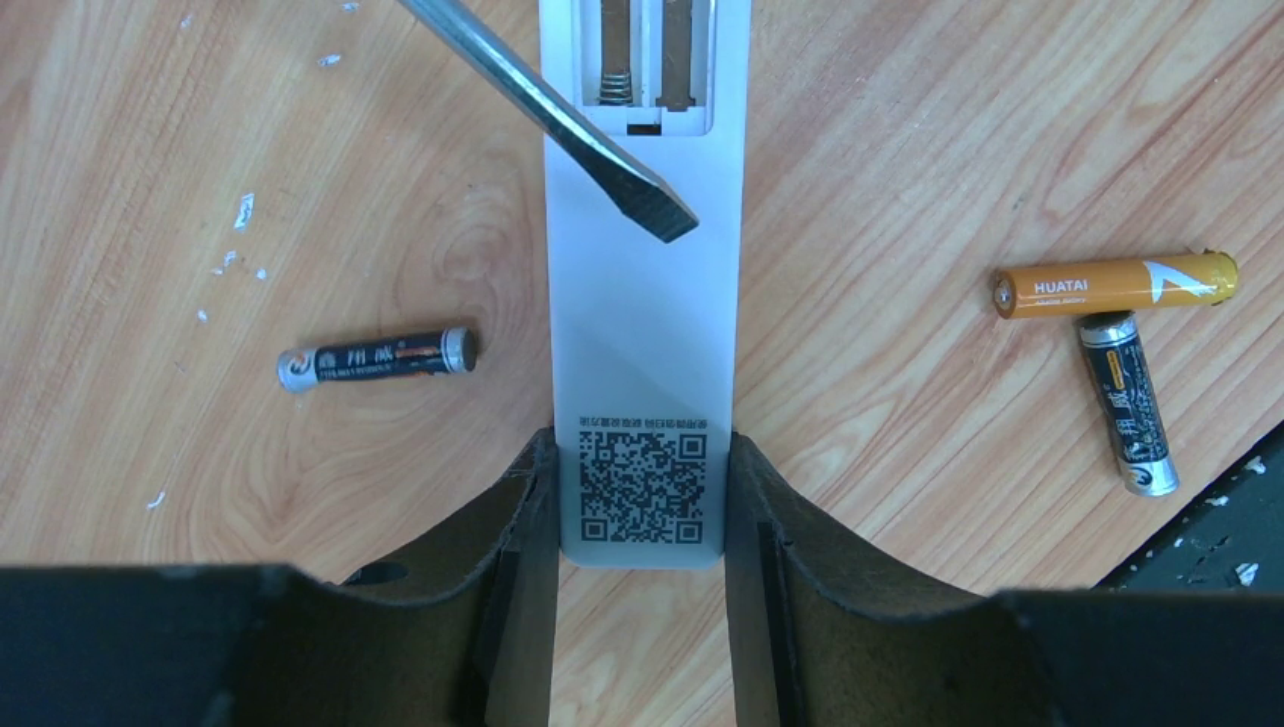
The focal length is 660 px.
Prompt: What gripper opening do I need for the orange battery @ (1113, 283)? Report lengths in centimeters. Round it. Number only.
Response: 1

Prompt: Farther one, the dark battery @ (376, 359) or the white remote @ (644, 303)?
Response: dark battery

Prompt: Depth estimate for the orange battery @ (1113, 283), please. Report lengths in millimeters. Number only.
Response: 128

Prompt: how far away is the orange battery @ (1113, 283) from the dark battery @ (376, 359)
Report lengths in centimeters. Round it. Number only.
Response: 15

